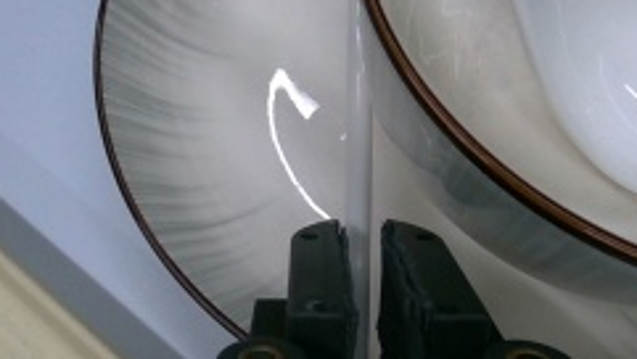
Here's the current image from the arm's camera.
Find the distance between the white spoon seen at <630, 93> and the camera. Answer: It's 153 millimeters away.
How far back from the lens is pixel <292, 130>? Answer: Approximately 151 millimeters.
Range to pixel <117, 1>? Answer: It's roughly 138 millimeters from the lens.
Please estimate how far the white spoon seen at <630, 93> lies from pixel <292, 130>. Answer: That's roughly 89 millimeters.
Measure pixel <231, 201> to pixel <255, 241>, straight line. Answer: Somewhere around 12 millimeters.
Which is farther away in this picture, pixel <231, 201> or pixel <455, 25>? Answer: Probably pixel <455, 25>.
